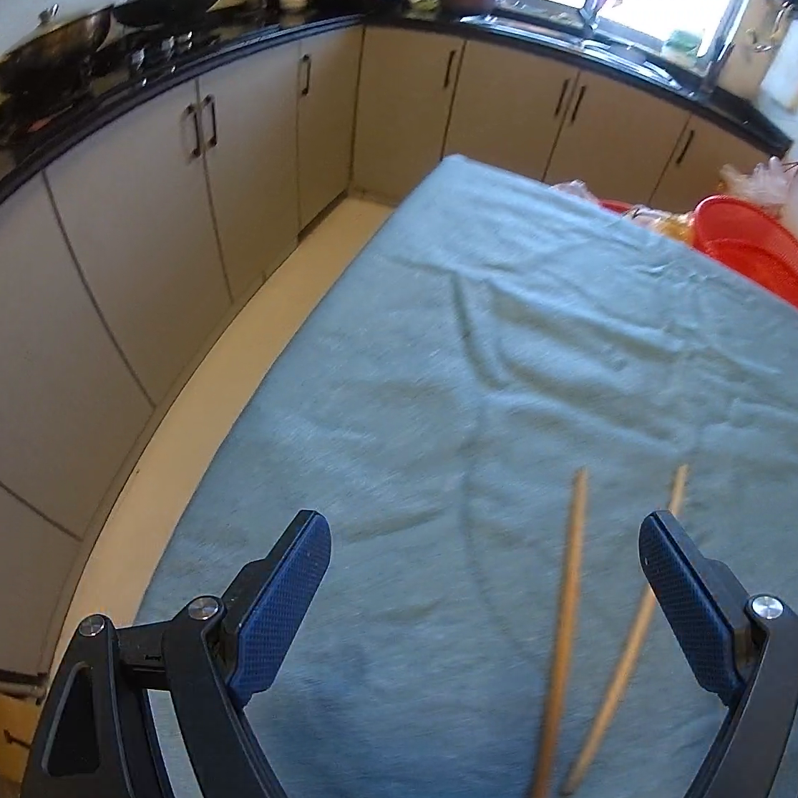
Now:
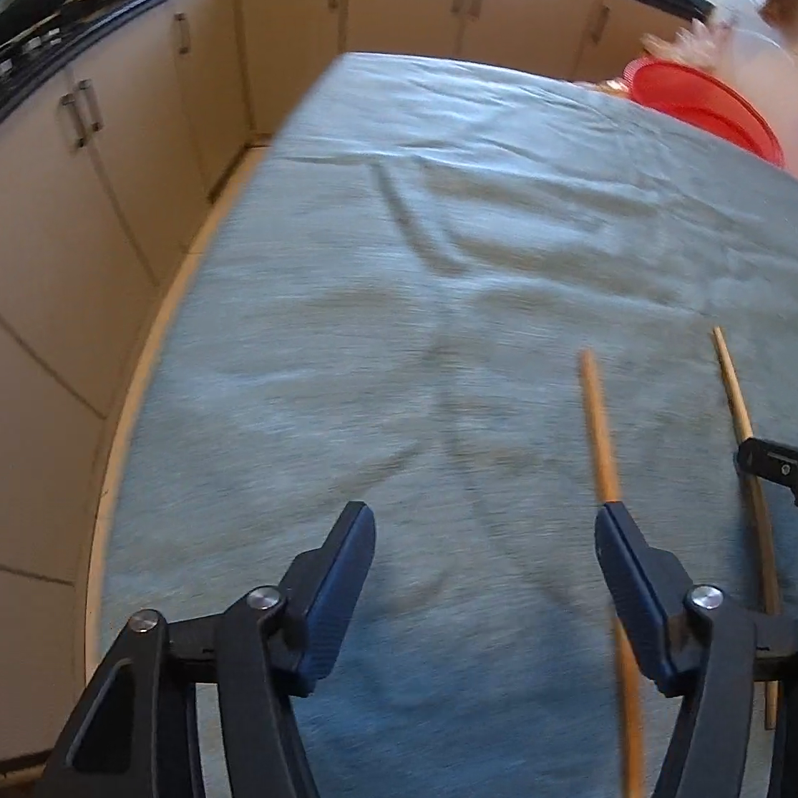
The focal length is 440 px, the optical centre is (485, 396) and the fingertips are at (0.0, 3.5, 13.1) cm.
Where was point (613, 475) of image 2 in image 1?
[578, 565]
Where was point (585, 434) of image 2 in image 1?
[564, 530]
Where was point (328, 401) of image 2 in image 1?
[381, 462]
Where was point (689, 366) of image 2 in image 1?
[664, 494]
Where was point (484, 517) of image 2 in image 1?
[474, 571]
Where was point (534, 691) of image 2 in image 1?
[477, 705]
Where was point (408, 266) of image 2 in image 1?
[462, 374]
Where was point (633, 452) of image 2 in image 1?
[600, 552]
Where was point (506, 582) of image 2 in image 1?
[478, 620]
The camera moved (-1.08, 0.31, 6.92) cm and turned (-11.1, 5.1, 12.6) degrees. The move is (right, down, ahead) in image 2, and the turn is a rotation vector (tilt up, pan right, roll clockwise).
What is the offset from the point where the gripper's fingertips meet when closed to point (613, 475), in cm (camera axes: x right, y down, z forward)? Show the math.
Match in image 1: (578, 565)
Lens distortion: too large to triangulate
Depth ≈ 19.6 cm
Right of the camera ≈ 5.9 cm
Down from the camera ≈ 3.7 cm
From the fingertips = (right, down, depth) - fingertips = (5.9, 3.7, 19.6) - (0.0, 3.5, 13.1) = (5.9, 0.2, 6.5) cm
Would the fingertips close on that exact spot? no
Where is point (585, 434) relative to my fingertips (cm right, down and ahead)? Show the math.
Match in image 1: (564, 530)
Lens distortion: too large to triangulate
Depth ≈ 20.3 cm
Right of the camera = (x - centre x) * depth / focal length = (585 - 485) * 20.3 / 440 = 4.6 cm
Down from the camera = (y - centre y) * depth / focal length = (434 - 396) * 20.3 / 440 = 1.8 cm
From the fingertips = (right, down, depth) - fingertips = (4.6, 1.8, 20.3) - (0.0, 3.5, 13.1) = (4.6, -1.7, 7.2) cm
Would the fingertips close on that exact spot? no
